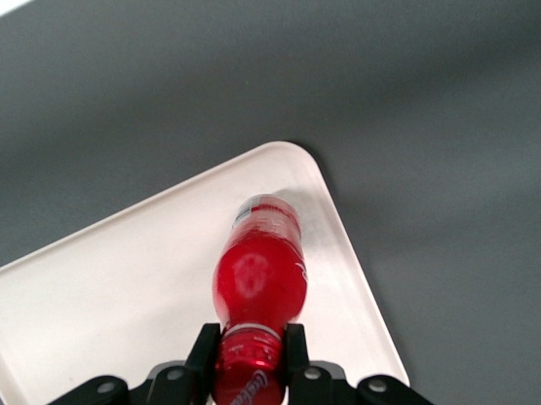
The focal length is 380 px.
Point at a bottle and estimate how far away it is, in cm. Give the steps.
Pixel: (259, 278)
Edges: (215, 307), (301, 307)
Apparent span = 301 - 215 = 86 px
Real span ≈ 4.0 cm
Distance from the camera = focal length * real span / apparent span = 380 * 4.0 / 86 = 17.7 cm
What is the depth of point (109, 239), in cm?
33.5
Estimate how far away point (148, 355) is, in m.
0.351
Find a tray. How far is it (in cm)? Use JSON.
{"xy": [112, 299], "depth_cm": 34.4}
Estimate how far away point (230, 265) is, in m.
0.183
